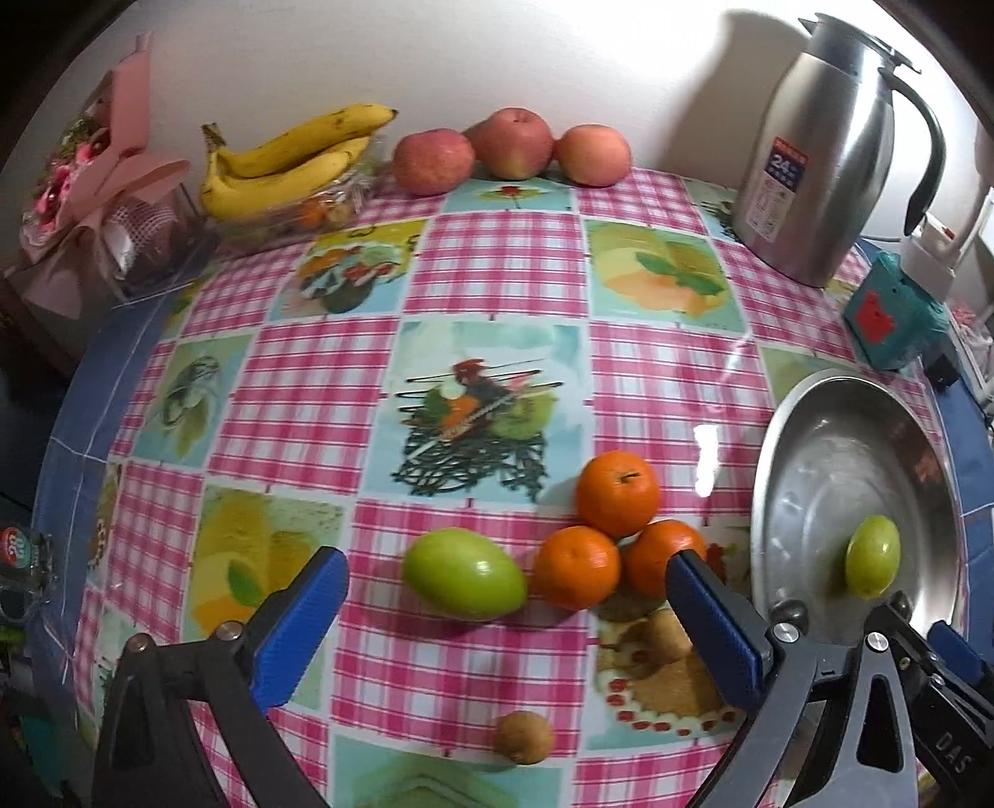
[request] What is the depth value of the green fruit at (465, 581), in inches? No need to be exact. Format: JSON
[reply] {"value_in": 6}
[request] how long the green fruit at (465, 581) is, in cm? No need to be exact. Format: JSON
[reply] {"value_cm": 5}
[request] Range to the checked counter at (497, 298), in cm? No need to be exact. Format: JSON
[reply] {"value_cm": 24}
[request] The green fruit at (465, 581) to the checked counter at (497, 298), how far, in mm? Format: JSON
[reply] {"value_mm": 182}
